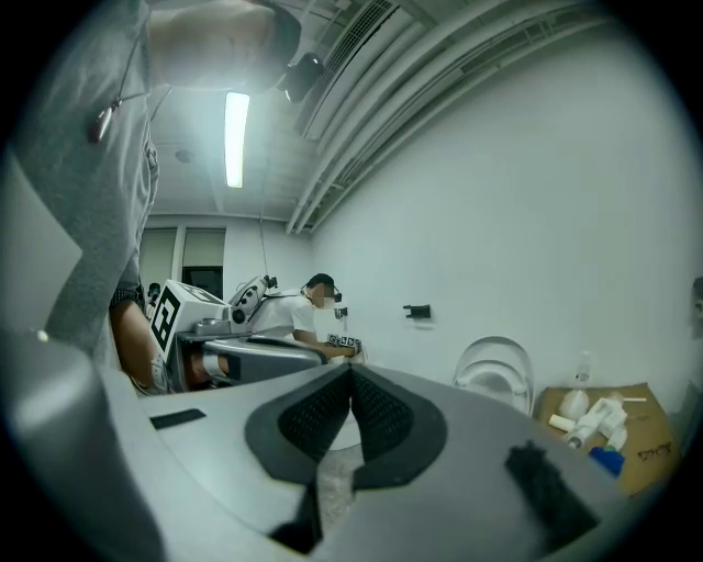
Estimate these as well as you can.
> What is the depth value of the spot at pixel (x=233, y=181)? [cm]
Around 143.7 centimeters
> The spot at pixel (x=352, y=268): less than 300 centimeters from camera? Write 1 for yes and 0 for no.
1
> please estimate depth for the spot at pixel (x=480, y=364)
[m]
Around 0.570 meters
